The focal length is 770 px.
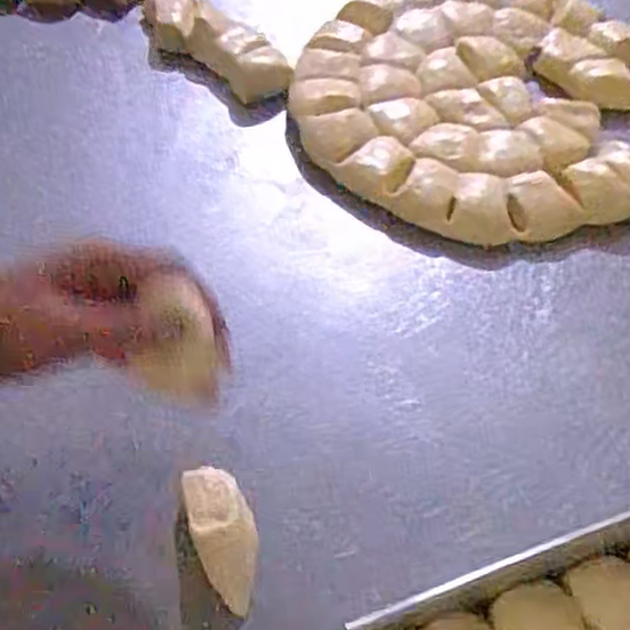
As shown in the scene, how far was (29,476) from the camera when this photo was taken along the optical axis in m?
0.381

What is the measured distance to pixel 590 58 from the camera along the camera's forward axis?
64.1 cm

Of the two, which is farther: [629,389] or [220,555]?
[629,389]

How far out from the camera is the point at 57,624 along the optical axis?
378mm

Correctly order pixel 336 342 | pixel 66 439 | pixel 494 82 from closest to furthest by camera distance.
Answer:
pixel 66 439
pixel 336 342
pixel 494 82

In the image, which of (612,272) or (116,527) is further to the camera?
(612,272)

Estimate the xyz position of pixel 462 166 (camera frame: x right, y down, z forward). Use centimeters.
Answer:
(10.5, -10.7, 55.9)

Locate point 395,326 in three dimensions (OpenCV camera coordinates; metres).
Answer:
(0.052, 0.008, 0.506)

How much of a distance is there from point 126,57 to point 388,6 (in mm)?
226

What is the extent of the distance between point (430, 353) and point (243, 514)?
169mm

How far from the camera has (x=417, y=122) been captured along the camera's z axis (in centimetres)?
58.4

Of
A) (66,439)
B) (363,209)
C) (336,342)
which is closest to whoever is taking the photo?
(66,439)

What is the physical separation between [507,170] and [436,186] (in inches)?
2.09

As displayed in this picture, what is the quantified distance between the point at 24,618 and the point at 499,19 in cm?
56.8

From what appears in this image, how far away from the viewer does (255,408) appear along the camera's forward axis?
0.463m

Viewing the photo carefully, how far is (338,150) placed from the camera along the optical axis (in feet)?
1.845

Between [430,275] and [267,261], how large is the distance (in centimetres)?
11.1

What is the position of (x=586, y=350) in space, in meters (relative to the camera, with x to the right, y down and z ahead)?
(0.174, 0.023, 0.507)

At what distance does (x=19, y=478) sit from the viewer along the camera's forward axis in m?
0.381

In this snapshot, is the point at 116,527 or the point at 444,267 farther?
the point at 444,267

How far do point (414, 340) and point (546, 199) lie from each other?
5.80 inches

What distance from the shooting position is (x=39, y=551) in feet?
1.252

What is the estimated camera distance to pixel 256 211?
1.796ft
